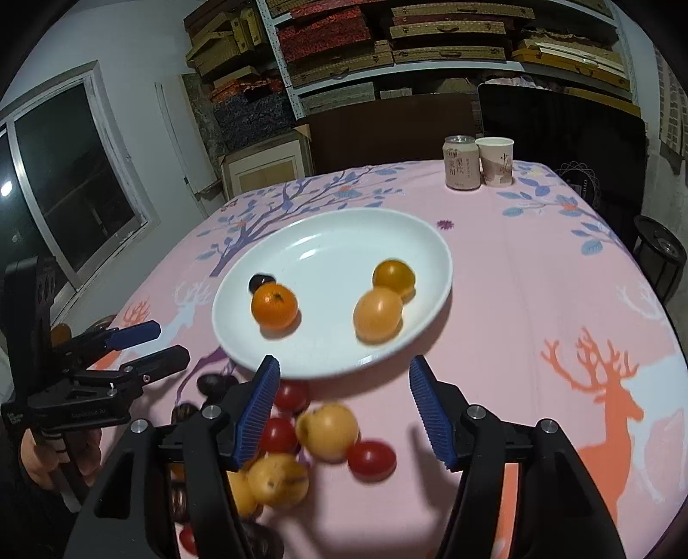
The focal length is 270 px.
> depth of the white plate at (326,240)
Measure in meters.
Approximately 0.354 meters
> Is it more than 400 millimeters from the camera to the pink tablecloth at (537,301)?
No
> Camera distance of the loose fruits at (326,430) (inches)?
Approximately 5.8 inches
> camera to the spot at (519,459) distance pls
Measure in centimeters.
Approximately 5.8 centimeters
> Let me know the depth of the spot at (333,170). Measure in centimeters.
Approximately 129.2 centimeters
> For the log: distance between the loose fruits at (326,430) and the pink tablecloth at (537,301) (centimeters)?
Approximately 21.7 centimeters
